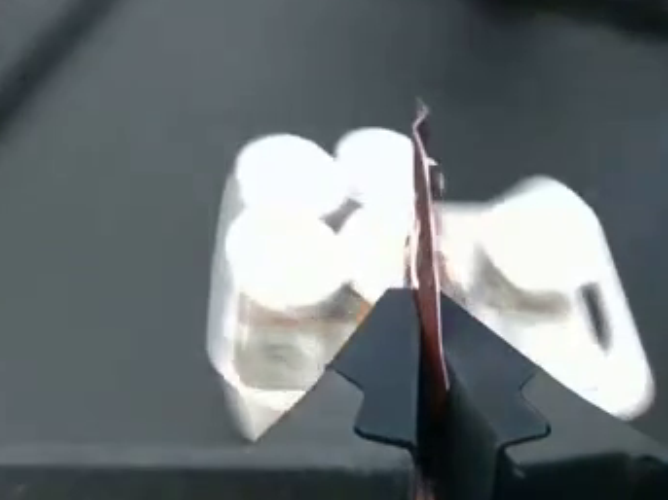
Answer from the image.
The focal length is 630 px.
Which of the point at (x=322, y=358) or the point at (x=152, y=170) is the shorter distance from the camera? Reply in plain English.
Of the two, the point at (x=322, y=358) and the point at (x=152, y=170), the one nearest the camera is the point at (x=322, y=358).
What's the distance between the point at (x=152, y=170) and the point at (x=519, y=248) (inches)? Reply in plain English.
As the crow flies, the point at (x=152, y=170) to the point at (x=519, y=248) is 10.6 inches.
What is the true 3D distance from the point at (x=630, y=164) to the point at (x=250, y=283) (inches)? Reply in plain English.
The 3D distance between the point at (x=630, y=164) and the point at (x=250, y=283) comes to 14.8 inches.
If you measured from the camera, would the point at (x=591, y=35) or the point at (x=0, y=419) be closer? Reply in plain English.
In the comparison between the point at (x=591, y=35) and the point at (x=0, y=419), the closer to the camera is the point at (x=0, y=419).
